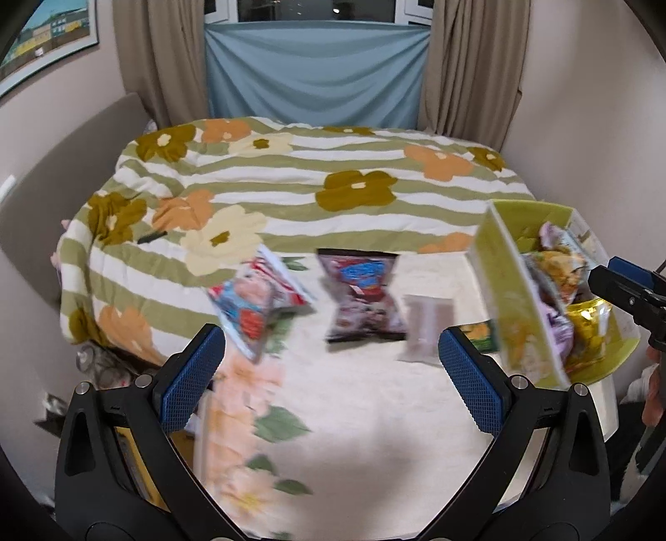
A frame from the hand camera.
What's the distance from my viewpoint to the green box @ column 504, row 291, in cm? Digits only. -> 31.1
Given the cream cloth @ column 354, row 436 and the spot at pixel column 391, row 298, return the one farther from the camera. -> spot at pixel column 391, row 298
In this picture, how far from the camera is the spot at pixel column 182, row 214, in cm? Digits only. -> 79.9
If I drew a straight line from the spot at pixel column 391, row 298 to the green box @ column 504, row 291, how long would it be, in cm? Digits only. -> 17.3
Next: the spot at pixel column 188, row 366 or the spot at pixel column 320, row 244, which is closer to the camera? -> spot at pixel column 188, row 366
